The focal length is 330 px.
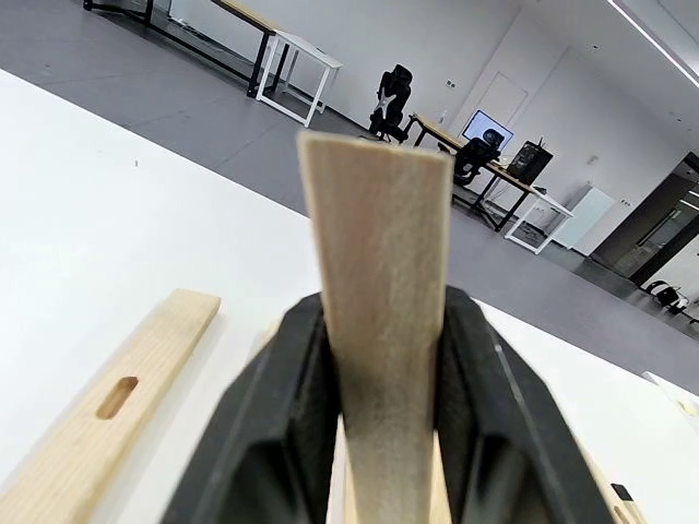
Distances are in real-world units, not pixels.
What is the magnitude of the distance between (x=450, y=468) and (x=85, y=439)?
0.209 meters

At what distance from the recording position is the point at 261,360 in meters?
0.061

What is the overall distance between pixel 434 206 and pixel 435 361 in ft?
0.104

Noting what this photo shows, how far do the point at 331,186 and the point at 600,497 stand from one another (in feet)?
0.201

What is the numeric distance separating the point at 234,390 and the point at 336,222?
3.5 centimetres

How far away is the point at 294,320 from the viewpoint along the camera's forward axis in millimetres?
70

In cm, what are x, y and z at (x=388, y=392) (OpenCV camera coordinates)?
(0.6, 2.4, 7.1)

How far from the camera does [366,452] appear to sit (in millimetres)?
80

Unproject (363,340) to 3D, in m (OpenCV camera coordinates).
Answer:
(0.000, 0.012, 0.066)

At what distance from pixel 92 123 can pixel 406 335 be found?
587 mm

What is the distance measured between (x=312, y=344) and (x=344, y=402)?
0.018m

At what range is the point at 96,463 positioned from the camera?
173 millimetres

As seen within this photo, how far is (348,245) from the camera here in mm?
61

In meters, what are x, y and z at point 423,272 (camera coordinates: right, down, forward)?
(0.012, -0.001, 0.062)

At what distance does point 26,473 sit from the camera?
0.525 feet

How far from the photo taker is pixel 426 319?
0.064m

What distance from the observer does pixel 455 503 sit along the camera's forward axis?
0.208ft

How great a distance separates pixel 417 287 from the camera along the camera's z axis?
62 mm
